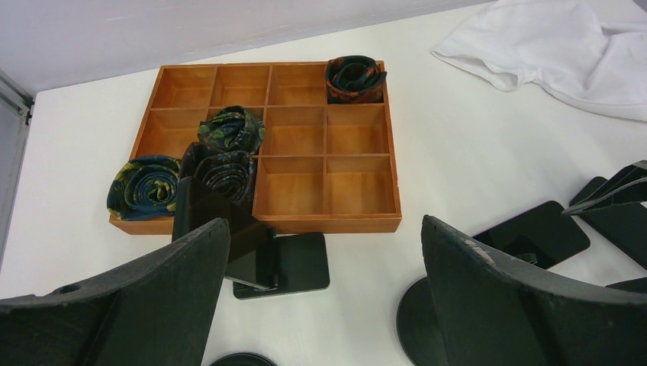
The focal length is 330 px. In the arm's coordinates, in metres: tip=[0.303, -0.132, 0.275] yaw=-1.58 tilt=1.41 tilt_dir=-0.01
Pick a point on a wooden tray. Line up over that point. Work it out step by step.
Wooden tray: pixel (277, 88)
Where the gripper would land: (332, 316)
Offset right in the image ≈ -0.084 m
Offset up in the image ≈ 0.341 m
Image right, in the arm's axes = (cos(yaw), sin(yaw)) = (cos(-1.58), sin(-1.58)) = (-0.009, -1.000)
Image up, in the arm's axes = (-sin(yaw), cos(yaw)) = (1.000, -0.009)
Move = offset right × image right + offset up × image up = -0.084 × (-0.009, -1.000) + 0.341 × (1.000, -0.009) = (0.342, 0.081) m
New position = tip + move = (0.303, -0.132) + (0.342, 0.081) = (0.645, -0.051) m
Distance to move = √(0.342² + 0.081²) = 0.351 m
Already lined up (within 0.02 m)? 0.351 ≥ 0.02, so no
